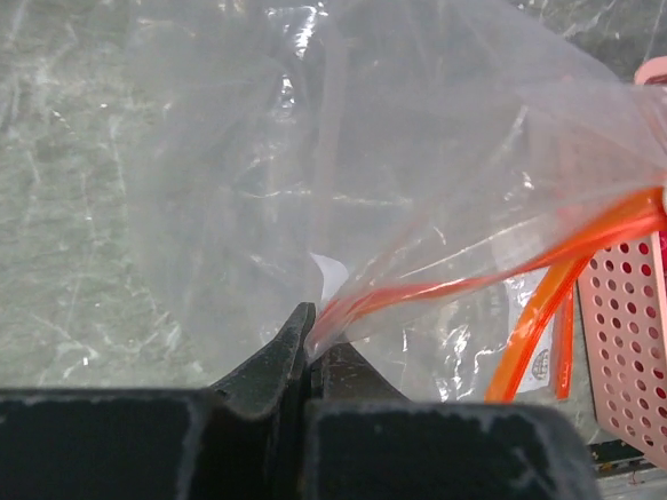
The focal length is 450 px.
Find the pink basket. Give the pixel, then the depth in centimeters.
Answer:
[629,327], 32.0 centimeters

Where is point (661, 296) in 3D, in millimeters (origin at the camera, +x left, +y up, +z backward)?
(-212, -30, -284)

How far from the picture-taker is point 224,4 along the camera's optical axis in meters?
0.292

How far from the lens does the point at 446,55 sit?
332 millimetres

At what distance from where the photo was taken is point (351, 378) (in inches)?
3.38

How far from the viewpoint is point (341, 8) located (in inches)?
12.24

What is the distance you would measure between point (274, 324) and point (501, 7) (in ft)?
0.957

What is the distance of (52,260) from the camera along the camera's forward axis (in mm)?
273

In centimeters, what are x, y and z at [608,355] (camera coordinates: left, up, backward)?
(-22.0, -8.4, -35.2)

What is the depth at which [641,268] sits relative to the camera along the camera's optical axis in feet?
0.974

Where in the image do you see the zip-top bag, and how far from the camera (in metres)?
(315, 156), 0.310 metres

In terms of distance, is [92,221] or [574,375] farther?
[574,375]

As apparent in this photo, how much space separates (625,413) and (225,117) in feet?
1.220

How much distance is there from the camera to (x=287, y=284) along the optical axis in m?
0.309

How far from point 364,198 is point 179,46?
0.155 metres

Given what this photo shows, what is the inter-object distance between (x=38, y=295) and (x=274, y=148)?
0.173 metres

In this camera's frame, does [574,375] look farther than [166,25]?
Yes

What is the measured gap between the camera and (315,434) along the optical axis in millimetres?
33
